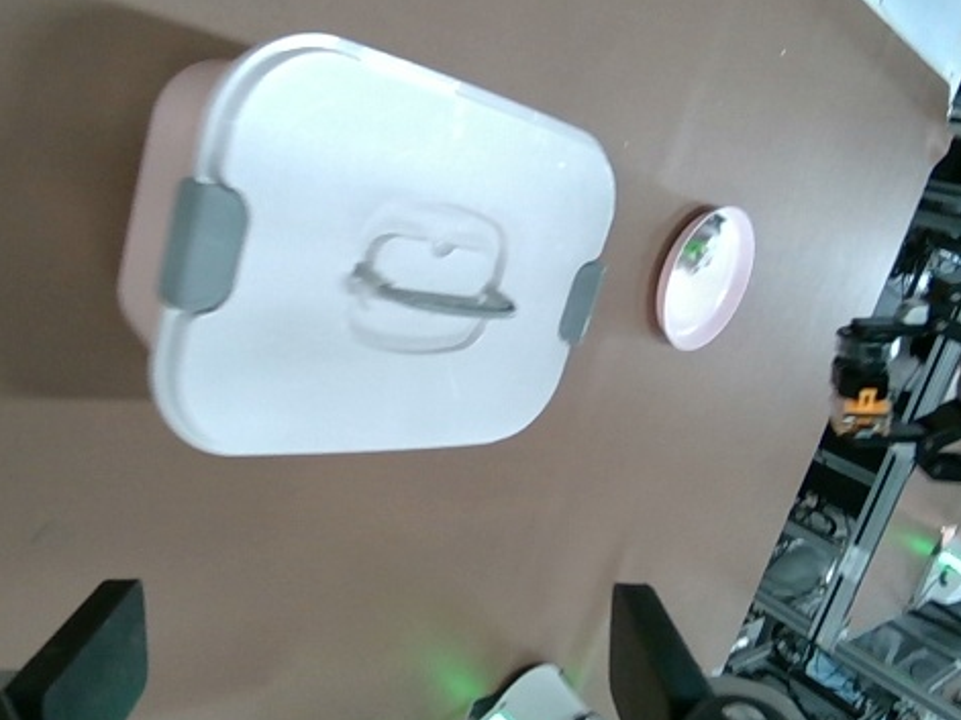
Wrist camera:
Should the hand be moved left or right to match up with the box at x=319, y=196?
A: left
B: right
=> A
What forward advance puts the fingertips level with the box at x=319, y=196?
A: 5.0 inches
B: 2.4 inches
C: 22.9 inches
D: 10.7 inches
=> D
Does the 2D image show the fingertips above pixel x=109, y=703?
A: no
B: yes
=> B
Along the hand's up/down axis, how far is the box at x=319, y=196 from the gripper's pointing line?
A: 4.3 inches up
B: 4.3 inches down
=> A
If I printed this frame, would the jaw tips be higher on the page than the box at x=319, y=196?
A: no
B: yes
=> A
